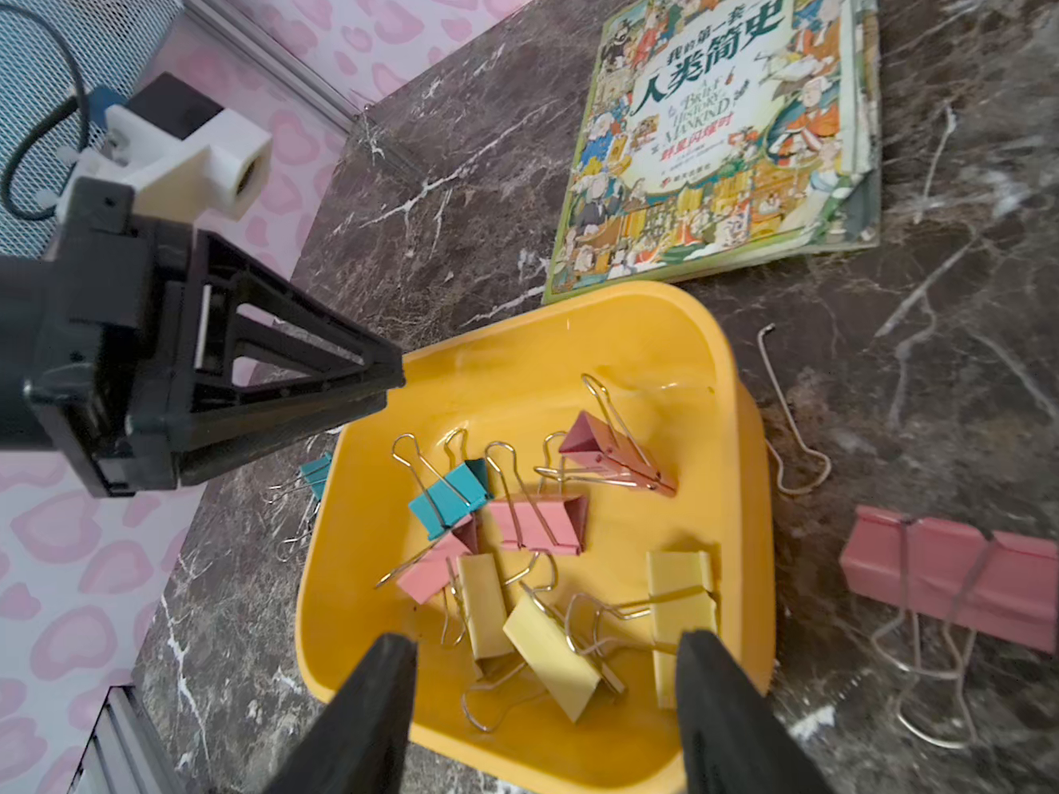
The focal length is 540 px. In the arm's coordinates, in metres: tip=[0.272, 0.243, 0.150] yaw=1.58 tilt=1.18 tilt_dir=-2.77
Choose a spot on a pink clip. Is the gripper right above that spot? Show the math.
Pink clip: at (949, 577)
Spot straight below the gripper: (806, 701)
Error right in the image ≈ 0.053 m
Error up in the image ≈ 0.028 m
Image right, in the arm's axes = (cos(yaw), sin(yaw)) = (cos(1.58), sin(1.58)) = (-0.009, 1.000)
Image up, in the arm's axes = (-sin(yaw), cos(yaw)) = (-1.000, -0.009)
Move = error right × image right + error up × image up = 0.053 × (-0.009, 1.000) + 0.028 × (-1.000, -0.009) = (-0.028, 0.053) m
New position = tip + move = (0.272, 0.243) + (-0.028, 0.053) = (0.244, 0.296) m
Length of the move = √((-0.028)² + 0.053²) = 0.060 m
Lined up (within 0.02 m)? 0.060 ≥ 0.02, so no
